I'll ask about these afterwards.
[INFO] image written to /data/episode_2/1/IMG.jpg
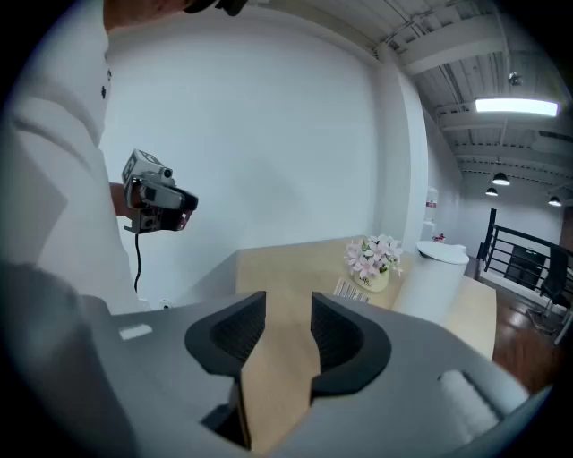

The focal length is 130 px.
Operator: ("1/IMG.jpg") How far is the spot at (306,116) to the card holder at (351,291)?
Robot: 0.948 metres
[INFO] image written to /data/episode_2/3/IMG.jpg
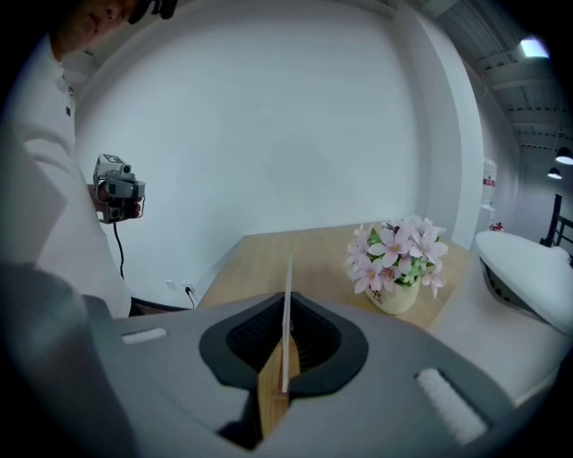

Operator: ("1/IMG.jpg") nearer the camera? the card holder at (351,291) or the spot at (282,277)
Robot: the card holder at (351,291)
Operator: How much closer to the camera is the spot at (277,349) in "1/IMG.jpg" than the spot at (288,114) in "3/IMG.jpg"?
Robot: 0.302 metres
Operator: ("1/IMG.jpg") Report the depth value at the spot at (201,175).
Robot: 0.623 metres
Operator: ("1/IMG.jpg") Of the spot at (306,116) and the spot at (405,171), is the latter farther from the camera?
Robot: yes
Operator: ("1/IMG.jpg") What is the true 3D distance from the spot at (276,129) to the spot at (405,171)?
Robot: 1.029 metres
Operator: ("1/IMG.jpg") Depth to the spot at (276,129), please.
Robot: 0.680 metres
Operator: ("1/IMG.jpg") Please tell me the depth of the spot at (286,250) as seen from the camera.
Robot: 0.775 metres
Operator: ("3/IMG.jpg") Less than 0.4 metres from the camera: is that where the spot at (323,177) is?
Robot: no
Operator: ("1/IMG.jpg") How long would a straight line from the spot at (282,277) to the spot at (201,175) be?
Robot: 0.650 metres
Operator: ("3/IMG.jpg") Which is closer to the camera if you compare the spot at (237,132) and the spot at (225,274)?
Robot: the spot at (225,274)
